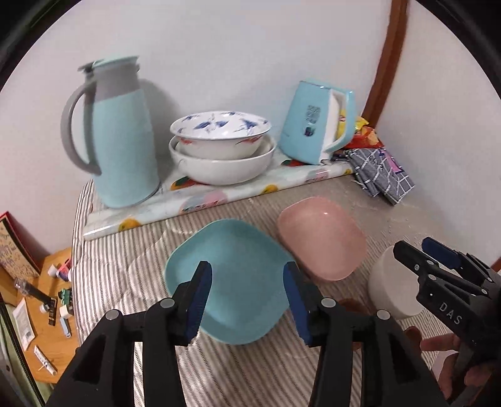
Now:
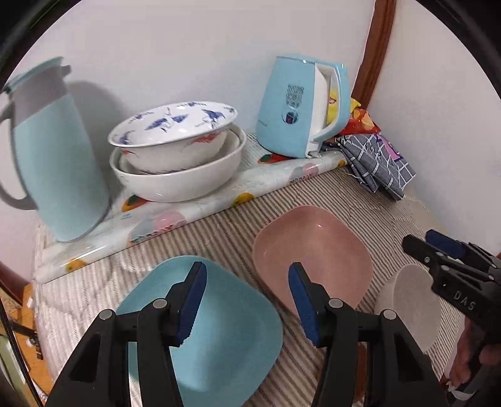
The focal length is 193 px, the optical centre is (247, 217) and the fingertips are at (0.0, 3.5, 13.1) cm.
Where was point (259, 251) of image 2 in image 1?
[281, 225]
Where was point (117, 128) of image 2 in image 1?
[174, 124]
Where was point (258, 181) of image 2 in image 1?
[281, 177]
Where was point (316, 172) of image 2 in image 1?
[326, 176]
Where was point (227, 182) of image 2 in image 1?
[258, 176]
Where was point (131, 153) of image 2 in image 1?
[188, 142]
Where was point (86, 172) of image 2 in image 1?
[146, 154]
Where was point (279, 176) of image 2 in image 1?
[297, 176]
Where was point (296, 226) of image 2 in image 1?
[309, 212]
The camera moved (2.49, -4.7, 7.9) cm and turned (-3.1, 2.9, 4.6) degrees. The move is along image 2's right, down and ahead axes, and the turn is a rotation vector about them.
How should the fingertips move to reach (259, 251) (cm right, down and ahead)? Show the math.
In image 1: (281, 225)
Lens distortion: small
Without the rotation = (281, 225) rotated by (3.1, -2.9, -4.6) degrees = (271, 212)
Disparity in y = 212 - 251 = -39 px
Pixels from centre = 212 - 217 = -5 px
Depth = (focal length * move down - pixels from centre * move ahead) / disparity = (193 * (-4.7) - (-5) * 7.9) / (-39) = (-907.1 - (-39.5)) / (-39) = -867.6 / (-39) = 22.2 cm
Right of the camera = (x - centre x) * depth / focal length = (259 - 247) * 22.2 / 193 = 1.4 cm
Down from the camera = (y - centre y) * depth / focal length = (251 - 217) * 22.2 / 193 = 3.9 cm
Offset = (right, down, depth) - fingertips = (1.4, 3.9, 22.2) - (0.0, 3.5, 13.1) = (1.4, 0.4, 9.1) cm
If I closed now, would that point be between the fingertips? no
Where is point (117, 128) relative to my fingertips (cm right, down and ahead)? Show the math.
In image 1: (174, 124)
Lens distortion: too large to triangulate
Depth by eye ≈ 21.0 cm
Right of the camera ≈ -18.8 cm
Down from the camera ≈ -12.9 cm
Offset = (right, down, depth) - fingertips = (-18.8, -12.9, 21.0) - (0.0, 3.5, 13.1) = (-18.8, -16.4, 7.9) cm
If I closed now, would that point be between the fingertips? no
